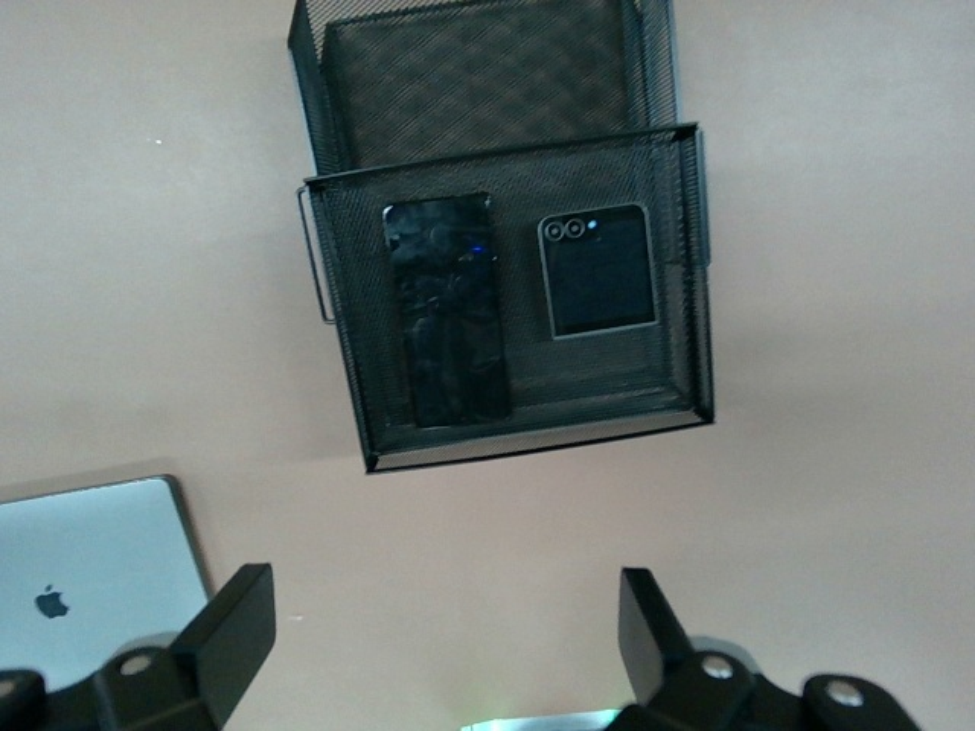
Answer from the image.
Edge to edge, the phone at [437, 239] spans 2.6in.
The length of the phone at [437, 239] is about 6.0in.
